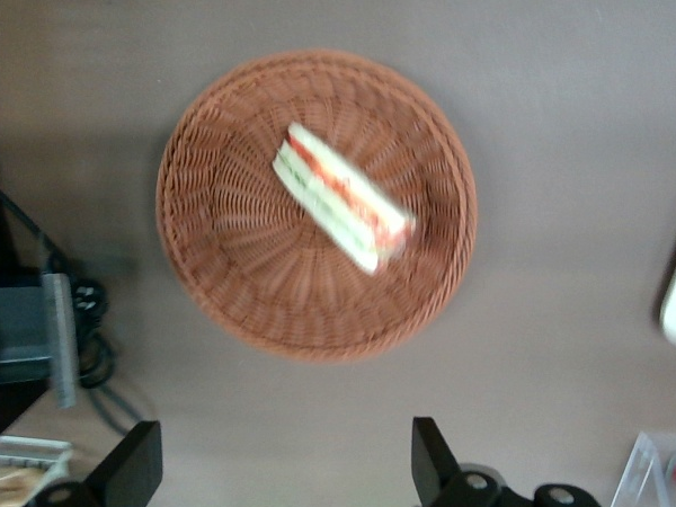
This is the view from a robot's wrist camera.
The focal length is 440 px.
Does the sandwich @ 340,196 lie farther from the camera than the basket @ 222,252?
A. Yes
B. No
B
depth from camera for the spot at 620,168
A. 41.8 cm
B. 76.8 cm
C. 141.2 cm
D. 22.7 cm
A
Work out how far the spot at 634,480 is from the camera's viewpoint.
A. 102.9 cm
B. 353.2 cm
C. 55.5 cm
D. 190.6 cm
C
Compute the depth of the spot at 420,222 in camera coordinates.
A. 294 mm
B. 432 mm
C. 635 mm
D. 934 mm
B
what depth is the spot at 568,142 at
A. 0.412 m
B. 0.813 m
A
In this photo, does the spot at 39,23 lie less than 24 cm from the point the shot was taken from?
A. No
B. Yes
A
